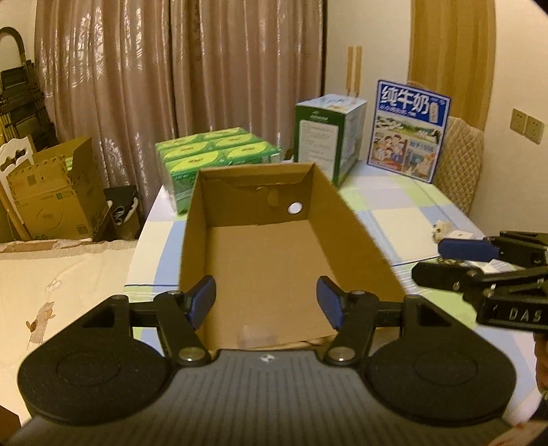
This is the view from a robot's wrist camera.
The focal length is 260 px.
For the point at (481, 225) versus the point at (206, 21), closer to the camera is the point at (481, 225).
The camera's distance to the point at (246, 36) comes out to 116 centimetres.
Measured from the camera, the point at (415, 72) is 63 centimetres away.
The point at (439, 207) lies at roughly 58 centimetres from the camera.
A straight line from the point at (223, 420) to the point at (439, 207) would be 72 centimetres long.
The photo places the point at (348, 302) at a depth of 10 centimetres.
